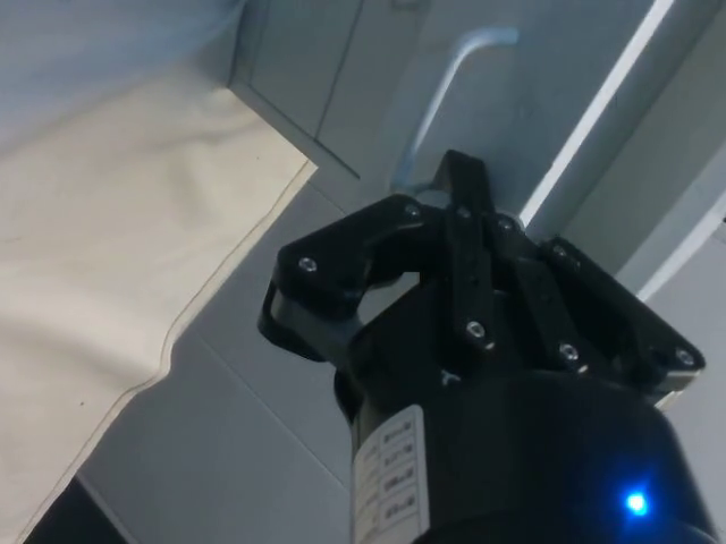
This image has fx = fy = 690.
the spot at (x=102, y=34) vs the spot at (x=132, y=135) farther = spot at (x=132, y=135)
the spot at (x=217, y=260) vs the spot at (x=129, y=138) farther = spot at (x=217, y=260)
the spot at (x=170, y=453) vs the spot at (x=3, y=226) farther = spot at (x=170, y=453)
estimated 3D distance, the spot at (x=170, y=453) to the spot at (x=129, y=138) (mm) = 1105
the spot at (x=125, y=457) range from camera (mm) = 1532
